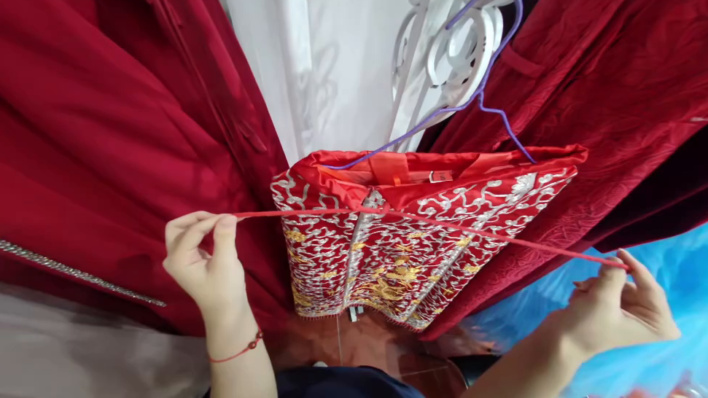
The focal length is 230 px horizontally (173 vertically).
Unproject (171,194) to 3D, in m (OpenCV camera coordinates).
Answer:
(-0.218, -0.008, 0.279)

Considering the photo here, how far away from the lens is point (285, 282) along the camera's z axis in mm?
678

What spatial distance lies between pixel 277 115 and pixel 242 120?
0.26 metres

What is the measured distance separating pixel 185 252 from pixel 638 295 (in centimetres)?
43.2

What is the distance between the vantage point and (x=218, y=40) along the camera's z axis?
0.26m

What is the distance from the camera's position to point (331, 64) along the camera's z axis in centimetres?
47.9

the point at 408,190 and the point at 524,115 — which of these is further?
the point at 524,115

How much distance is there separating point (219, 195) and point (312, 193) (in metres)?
0.16

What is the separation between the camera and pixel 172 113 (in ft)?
0.73

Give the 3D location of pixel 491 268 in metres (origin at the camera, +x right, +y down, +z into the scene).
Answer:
(0.297, 0.197, 0.514)

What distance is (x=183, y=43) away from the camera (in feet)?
0.70

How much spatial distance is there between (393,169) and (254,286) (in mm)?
675

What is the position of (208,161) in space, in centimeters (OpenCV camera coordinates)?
(-18.6, -6.6, 29.4)

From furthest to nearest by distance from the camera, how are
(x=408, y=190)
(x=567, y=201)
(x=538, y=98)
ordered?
1. (x=567, y=201)
2. (x=538, y=98)
3. (x=408, y=190)

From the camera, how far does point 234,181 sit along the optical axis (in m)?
0.36

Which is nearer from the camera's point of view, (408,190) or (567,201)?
(408,190)

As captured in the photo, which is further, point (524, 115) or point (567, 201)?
point (567, 201)

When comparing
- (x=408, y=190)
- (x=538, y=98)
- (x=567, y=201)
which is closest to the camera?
(x=408, y=190)

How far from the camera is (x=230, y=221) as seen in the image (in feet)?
0.74

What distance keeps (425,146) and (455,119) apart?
0.12m

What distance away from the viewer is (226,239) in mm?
227

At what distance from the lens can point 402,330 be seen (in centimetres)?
125.0

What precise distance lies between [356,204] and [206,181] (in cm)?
21.5
